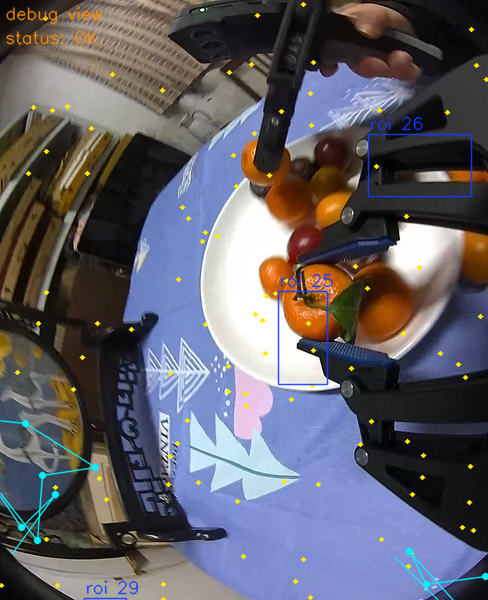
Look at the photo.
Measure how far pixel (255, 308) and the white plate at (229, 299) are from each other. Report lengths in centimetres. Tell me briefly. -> Straight line: 3.3 centimetres.
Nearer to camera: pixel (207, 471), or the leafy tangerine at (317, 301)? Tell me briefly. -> The leafy tangerine at (317, 301), by the look of it.
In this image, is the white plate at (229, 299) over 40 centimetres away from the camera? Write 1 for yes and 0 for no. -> 0
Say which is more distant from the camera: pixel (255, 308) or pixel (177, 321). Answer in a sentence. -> My answer is pixel (177, 321).
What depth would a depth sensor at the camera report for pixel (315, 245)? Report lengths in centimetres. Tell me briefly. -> About 16.3 centimetres from the camera.
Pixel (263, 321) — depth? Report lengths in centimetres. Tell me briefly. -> Somewhere near 21.3 centimetres.
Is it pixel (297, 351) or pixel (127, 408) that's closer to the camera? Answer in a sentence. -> That's pixel (297, 351).
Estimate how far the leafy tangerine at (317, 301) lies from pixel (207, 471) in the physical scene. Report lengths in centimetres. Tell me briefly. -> About 25.1 centimetres apart.
